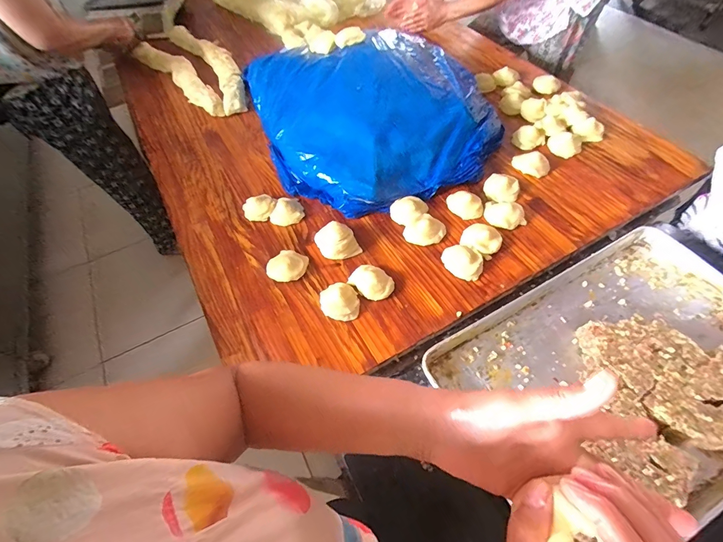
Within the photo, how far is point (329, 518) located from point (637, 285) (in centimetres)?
77.6

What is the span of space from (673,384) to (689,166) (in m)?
0.626

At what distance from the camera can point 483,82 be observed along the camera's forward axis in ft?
3.798

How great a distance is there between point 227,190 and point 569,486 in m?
0.936

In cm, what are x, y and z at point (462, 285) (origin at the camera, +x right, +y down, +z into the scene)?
(21.0, 3.0, 75.9)

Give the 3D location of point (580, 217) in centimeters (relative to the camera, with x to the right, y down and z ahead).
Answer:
(50.8, -12.4, 84.7)

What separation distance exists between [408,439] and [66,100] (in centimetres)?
140.6

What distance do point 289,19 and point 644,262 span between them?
1476 millimetres

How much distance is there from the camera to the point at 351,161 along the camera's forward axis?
0.872 m

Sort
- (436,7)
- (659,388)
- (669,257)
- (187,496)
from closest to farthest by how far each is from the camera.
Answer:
1. (187,496)
2. (659,388)
3. (669,257)
4. (436,7)

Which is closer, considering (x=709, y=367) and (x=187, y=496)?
(x=187, y=496)

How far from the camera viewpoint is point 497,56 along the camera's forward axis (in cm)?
125.2

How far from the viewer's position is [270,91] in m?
1.062

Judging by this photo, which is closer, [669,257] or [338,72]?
[669,257]

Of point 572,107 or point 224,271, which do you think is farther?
point 572,107

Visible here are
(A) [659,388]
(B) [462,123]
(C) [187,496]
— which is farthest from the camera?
(B) [462,123]

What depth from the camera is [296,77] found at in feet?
3.430

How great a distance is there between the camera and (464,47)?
1320mm

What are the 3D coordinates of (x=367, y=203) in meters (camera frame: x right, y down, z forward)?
(0.014, -0.157, 0.858)

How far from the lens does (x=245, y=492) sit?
25.9 cm

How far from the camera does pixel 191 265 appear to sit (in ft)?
2.735

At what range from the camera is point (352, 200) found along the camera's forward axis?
849mm

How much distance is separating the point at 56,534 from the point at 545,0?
1714 mm
